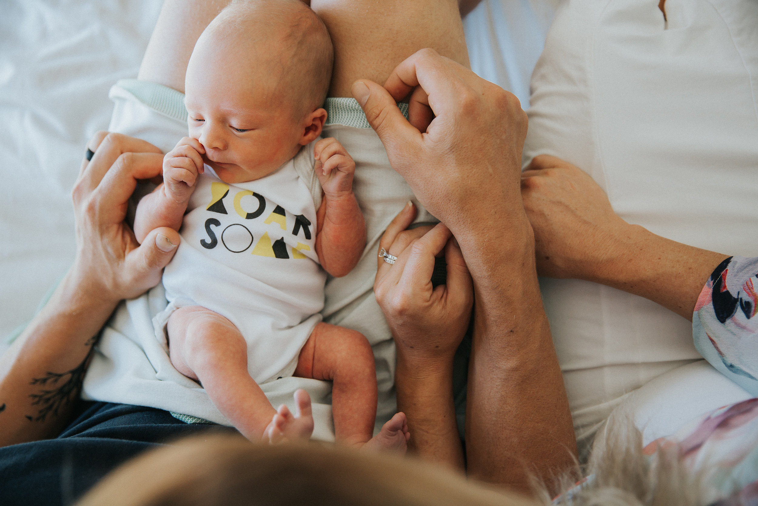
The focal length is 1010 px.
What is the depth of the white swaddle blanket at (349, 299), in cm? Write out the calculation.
Endpoints: (342, 97), (313, 438)
Real span ≈ 23.0 cm
Apparent span = √((342 − 313)² + (438 − 97)²) = 342 px
Distance from the camera = focal length × real span ÷ apparent span = 1010 × 23.0 ÷ 342 = 67.9 cm
